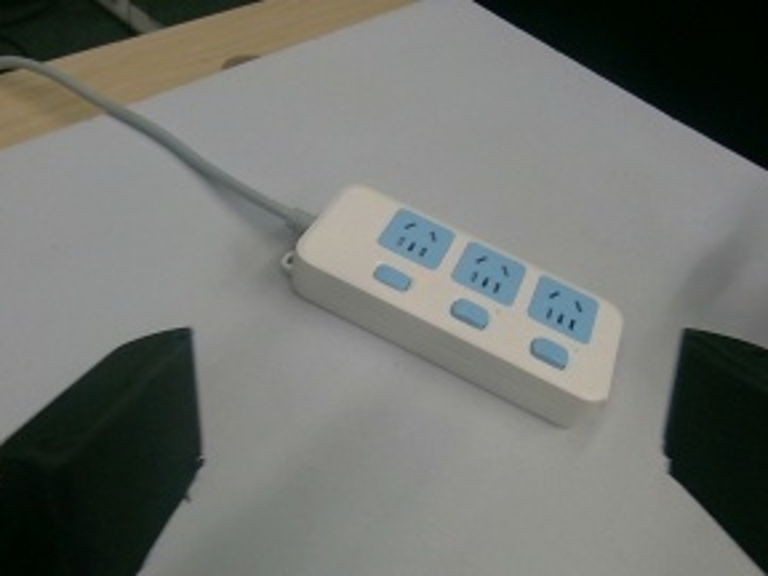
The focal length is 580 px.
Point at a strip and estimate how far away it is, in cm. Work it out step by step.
Position in the image: (462, 294)
Edges: (309, 227), (612, 378)
Apparent size = sqrt((612 - 309)**2 + (378 - 227)**2) = 339 px
Real size ~ 16.7 cm
Depth = focal length * real size / apparent size = 580 * 16.7 / 339 = 28.6 cm
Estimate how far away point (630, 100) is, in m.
0.51
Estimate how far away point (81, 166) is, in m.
0.33
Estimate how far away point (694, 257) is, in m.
0.39
